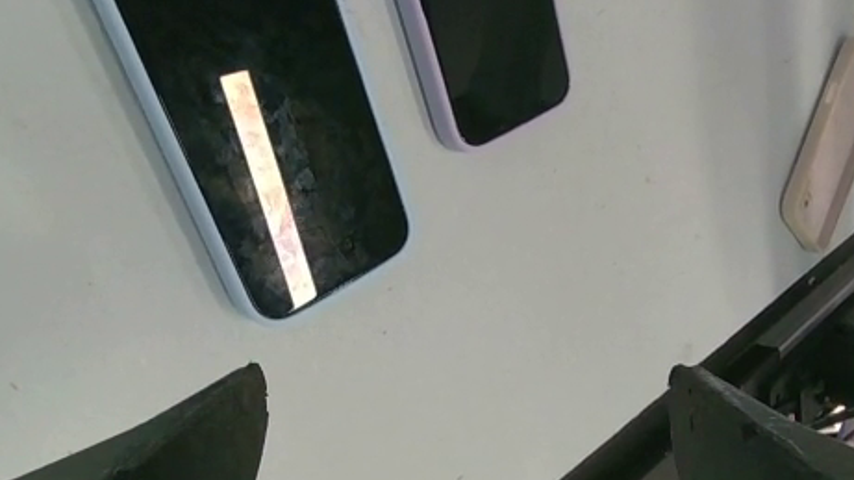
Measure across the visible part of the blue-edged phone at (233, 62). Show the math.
Real span ~ 7.2 cm
Opposite edges: (141, 103), (339, 15)
Span in the image = sqrt((339 - 141)**2 + (103 - 15)**2) = 217 px
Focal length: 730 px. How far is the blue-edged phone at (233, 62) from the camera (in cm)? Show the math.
Depth = focal length * real span / span in the image = 730 * 7.2 / 217 = 24.2 cm
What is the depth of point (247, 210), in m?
0.239
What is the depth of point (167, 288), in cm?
23.7
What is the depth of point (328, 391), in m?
0.286
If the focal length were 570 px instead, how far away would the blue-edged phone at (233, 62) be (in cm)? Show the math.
Depth = focal length * real span / span in the image = 570 * 7.2 / 217 = 18.9 cm
